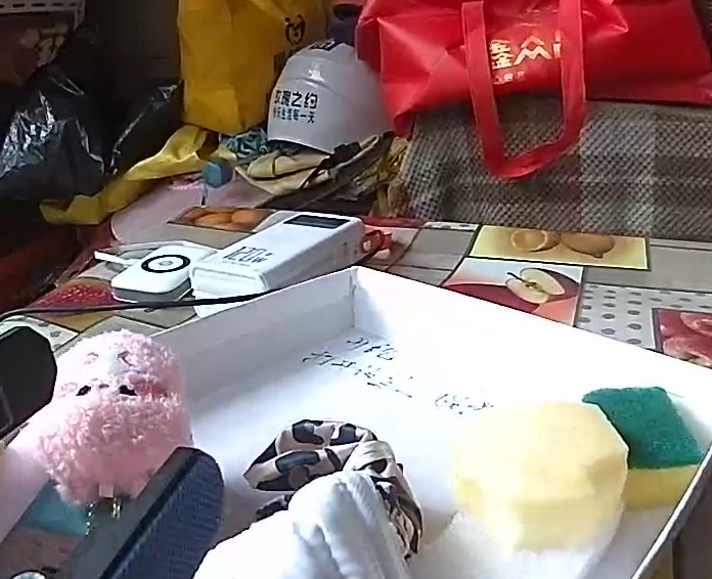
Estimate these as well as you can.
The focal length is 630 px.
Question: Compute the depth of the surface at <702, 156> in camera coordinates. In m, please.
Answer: 0.593 m

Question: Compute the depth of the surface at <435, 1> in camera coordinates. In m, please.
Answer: 0.681 m

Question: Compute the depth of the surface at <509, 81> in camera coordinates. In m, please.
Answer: 0.631 m

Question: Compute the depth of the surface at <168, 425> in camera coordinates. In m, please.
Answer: 0.210 m

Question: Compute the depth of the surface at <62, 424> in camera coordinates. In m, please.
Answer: 0.197 m

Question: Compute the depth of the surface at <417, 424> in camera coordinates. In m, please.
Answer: 0.304 m

